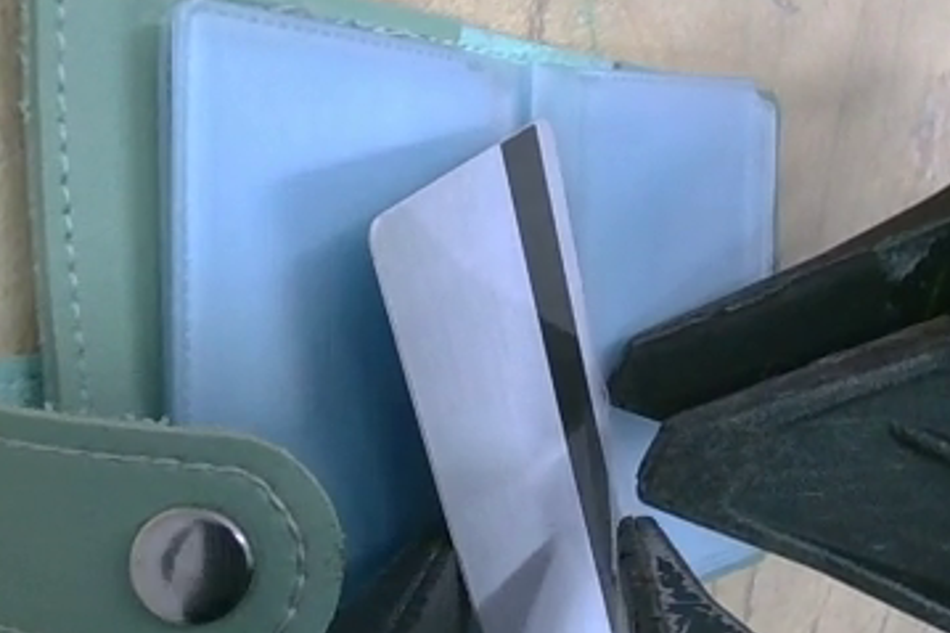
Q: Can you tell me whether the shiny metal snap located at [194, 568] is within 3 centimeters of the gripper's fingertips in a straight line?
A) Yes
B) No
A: B
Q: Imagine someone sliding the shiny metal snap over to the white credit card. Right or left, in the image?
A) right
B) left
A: A
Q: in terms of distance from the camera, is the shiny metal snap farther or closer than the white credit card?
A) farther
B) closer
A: B
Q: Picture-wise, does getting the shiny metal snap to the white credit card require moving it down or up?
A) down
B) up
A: B
